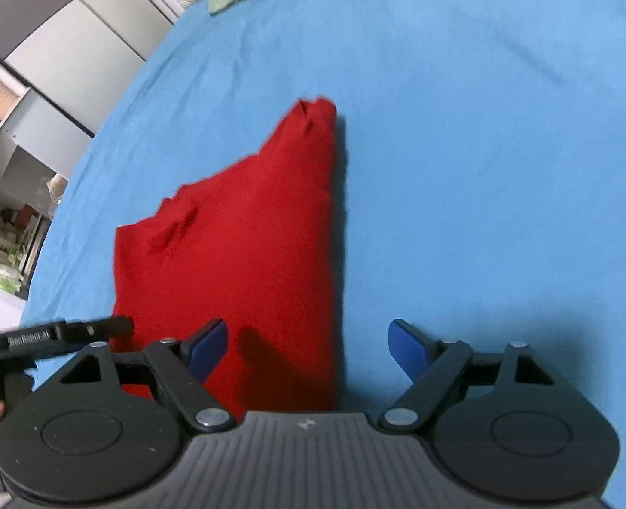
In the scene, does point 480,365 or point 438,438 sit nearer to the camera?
point 438,438

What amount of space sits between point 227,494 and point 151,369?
1.98 inches

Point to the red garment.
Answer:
(249, 259)

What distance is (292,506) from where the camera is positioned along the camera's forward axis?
37mm

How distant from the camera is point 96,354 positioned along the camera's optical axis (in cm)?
7.5

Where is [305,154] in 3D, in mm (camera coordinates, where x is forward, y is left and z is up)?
(198, 5, 64)

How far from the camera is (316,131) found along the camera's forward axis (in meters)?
0.204

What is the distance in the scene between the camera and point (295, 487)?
0.134 ft

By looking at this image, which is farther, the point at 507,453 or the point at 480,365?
the point at 480,365

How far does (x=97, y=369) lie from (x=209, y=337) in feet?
0.148

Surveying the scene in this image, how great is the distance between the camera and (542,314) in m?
0.129

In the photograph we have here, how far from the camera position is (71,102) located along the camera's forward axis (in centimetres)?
72.7

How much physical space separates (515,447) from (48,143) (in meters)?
1.090

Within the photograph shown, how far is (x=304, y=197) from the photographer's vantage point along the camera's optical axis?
19.6cm

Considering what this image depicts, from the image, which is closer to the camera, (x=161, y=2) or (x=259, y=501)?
(x=259, y=501)

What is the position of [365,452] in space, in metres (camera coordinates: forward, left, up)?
(0.049, -0.010, -0.036)

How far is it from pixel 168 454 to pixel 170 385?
0.085 feet

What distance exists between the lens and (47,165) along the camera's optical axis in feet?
2.168
